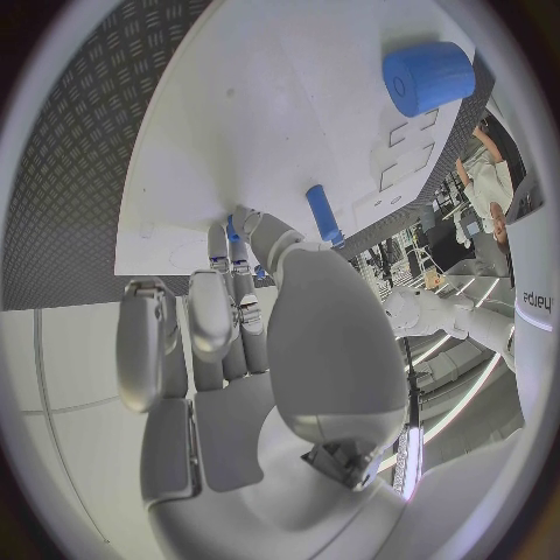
From the viewpoint of this photo, the point at 260,134 is 8 centimeters away.
The distance between the lens and the point at 275,105 is 7 centimeters.
The camera is separated from the point at 323,156 by 11 centimeters.
From the viewpoint of this photo, the point at 231,161 is 9 centimeters away.
As the crow flies, the point at 260,134 to the point at 323,156 is 6 centimeters.
In camera coordinates, the point at 263,116 has a depth of 7 centimeters.
